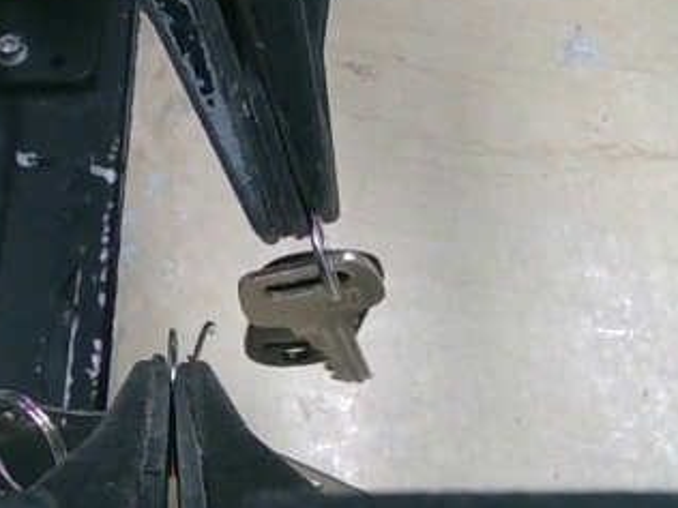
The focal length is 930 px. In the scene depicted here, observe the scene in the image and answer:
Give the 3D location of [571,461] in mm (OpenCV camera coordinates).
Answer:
(70, 64, 309)

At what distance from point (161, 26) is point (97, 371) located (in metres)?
0.21

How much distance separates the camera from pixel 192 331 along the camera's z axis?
32.1 centimetres

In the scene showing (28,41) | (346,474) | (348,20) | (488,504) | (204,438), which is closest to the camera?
(488,504)

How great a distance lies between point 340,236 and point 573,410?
0.10 metres

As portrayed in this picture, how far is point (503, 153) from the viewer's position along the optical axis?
36.2 cm

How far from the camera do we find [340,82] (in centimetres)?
37.4

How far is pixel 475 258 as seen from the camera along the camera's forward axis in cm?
34.1

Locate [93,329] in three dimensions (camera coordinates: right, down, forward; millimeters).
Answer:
(-85, 26, 316)

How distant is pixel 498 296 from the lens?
33.4cm

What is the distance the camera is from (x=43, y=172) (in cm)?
34.3

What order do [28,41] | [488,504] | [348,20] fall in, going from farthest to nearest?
[348,20] > [28,41] > [488,504]

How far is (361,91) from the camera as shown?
0.37m

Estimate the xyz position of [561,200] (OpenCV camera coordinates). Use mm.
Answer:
(78, -20, 354)

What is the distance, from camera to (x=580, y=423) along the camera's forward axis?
0.31 meters

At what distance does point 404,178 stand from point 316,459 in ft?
0.36

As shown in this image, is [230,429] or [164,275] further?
[164,275]

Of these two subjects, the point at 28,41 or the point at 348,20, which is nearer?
the point at 28,41

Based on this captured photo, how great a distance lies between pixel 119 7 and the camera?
0.38m

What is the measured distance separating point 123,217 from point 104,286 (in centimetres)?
3.0

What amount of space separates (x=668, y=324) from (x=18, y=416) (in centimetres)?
21.6

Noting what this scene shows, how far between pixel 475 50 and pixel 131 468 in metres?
0.32
